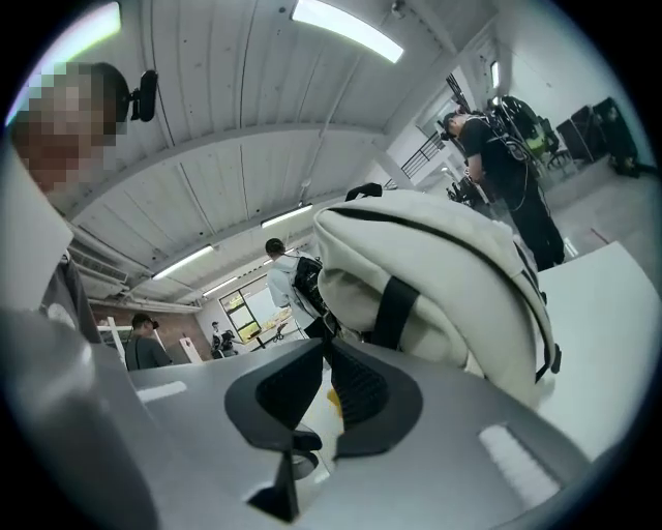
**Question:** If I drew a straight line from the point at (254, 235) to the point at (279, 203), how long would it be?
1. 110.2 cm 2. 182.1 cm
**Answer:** 1. 110.2 cm

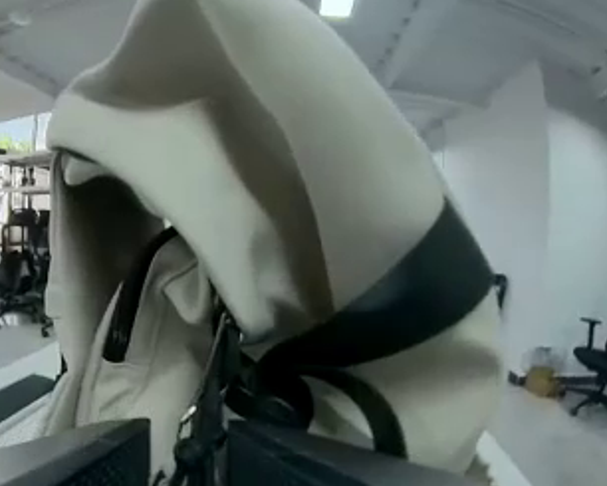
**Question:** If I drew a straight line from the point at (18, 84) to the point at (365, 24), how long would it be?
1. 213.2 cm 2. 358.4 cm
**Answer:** 2. 358.4 cm

